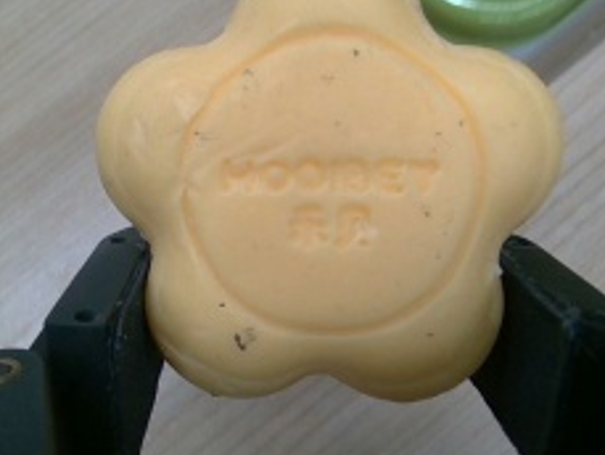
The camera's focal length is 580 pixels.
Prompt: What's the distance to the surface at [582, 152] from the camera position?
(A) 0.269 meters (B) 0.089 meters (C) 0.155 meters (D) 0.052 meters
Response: (C)

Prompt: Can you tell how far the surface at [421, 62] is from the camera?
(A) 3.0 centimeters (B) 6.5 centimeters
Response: (B)

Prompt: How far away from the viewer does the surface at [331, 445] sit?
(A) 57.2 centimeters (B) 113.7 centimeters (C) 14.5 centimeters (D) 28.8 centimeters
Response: (C)

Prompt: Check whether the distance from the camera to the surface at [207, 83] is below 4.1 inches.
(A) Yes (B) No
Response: (A)

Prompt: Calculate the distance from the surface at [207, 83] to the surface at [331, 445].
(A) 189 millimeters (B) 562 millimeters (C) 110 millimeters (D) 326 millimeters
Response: (C)

